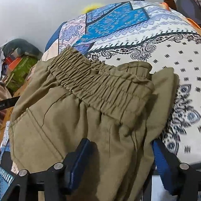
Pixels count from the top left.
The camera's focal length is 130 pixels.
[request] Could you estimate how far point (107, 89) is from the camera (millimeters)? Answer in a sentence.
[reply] The distance from the camera to point (107, 89) is 134 millimeters.
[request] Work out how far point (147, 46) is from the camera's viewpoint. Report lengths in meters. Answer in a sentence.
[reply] The z-distance from the camera to point (147, 46) is 0.196 meters.
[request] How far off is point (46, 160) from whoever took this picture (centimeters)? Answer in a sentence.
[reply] Along the camera's viewing axis, point (46, 160) is 11.1 centimeters out.
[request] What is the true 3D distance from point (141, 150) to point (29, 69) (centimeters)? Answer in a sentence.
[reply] The real-world distance between point (141, 150) and point (29, 69) is approximately 177.7 centimeters.
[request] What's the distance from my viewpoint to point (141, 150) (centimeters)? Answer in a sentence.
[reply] Looking through the camera, point (141, 150) is about 10.3 centimeters away.
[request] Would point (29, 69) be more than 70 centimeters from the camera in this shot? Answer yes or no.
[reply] Yes
